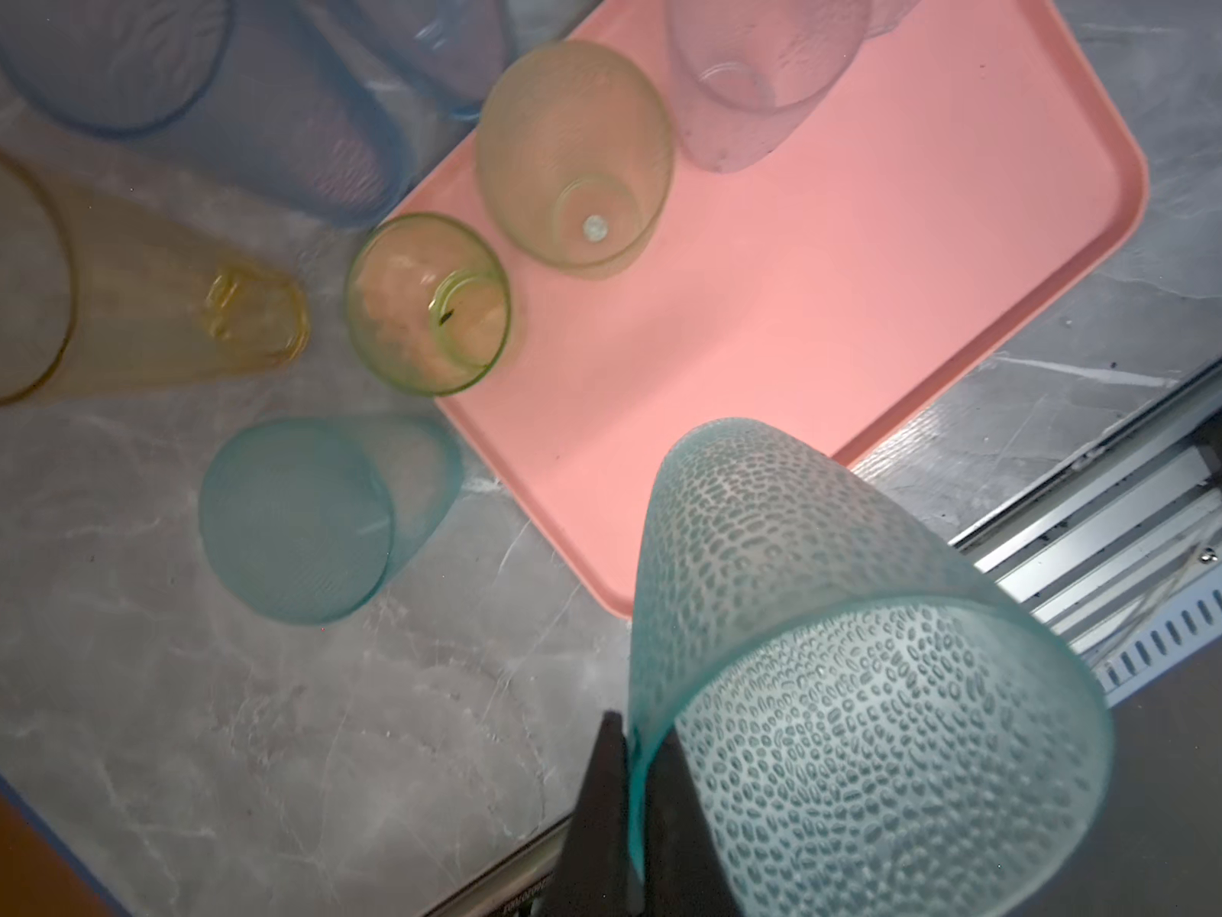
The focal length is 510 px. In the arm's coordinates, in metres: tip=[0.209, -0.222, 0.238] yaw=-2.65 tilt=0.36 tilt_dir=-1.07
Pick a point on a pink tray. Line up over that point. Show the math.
Pink tray: at (832, 278)
Going straight down, the gripper lands at: (641, 496)
Error right in the picture ~ 0.111 m
Error up in the picture ~ 0.121 m
Picture right, in the arm's axes = (cos(yaw), sin(yaw)) = (cos(-2.65), sin(-2.65)) = (-0.882, -0.472)
Picture up, in the arm's axes = (-sin(yaw), cos(yaw)) = (0.472, -0.882)
Move = error right * picture right + error up * picture up = 0.111 * (-0.882, -0.472) + 0.121 * (0.472, -0.882) = (-0.041, -0.159) m
Target = tip + move = (0.209, -0.222) + (-0.041, -0.159) = (0.168, -0.381) m
Distance to move = sqrt((-0.041)**2 + (-0.159)**2) = 0.164 m
Lined up before moving (within 0.02 m)? 0.164 >= 0.02, so no
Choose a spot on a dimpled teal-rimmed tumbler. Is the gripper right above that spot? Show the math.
Dimpled teal-rimmed tumbler: at (933, 724)
Going straight down, the gripper lands at: (641, 496)
Error right in the picture ~ 0.065 m
Error up in the picture ~ -0.009 m
Picture right, in the arm's axes = (cos(yaw), sin(yaw)) = (cos(-2.65), sin(-2.65)) = (-0.882, -0.472)
Picture up, in the arm's axes = (-sin(yaw), cos(yaw)) = (0.472, -0.882)
Move = error right * picture right + error up * picture up = 0.065 * (-0.882, -0.472) + (-0.009) * (0.472, -0.882) = (-0.062, -0.023) m
Target = tip + move = (0.209, -0.222) + (-0.062, -0.023) = (0.147, -0.245) m
Distance to move = sqrt((-0.062)**2 + (-0.023)**2) = 0.066 m
Lined up (within 0.02 m)? 0.066 >= 0.02, so no
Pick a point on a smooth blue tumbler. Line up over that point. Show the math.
Smooth blue tumbler: at (215, 84)
Going straight down, the gripper lands at: (641, 496)
Error right in the picture ~ -0.132 m
Error up in the picture ~ 0.149 m
Picture right, in the arm's axes = (cos(yaw), sin(yaw)) = (cos(-2.65), sin(-2.65)) = (-0.882, -0.472)
Picture up, in the arm's axes = (-sin(yaw), cos(yaw)) = (0.472, -0.882)
Move = error right * picture right + error up * picture up = -0.132 * (-0.882, -0.472) + 0.149 * (0.472, -0.882) = (0.187, -0.069) m
Target = tip + move = (0.209, -0.222) + (0.187, -0.069) = (0.396, -0.291) m
Distance to move = sqrt(0.187**2 + (-0.069)**2) = 0.199 m
Lined up before moving (within 0.02 m)? 0.199 >= 0.02, so no
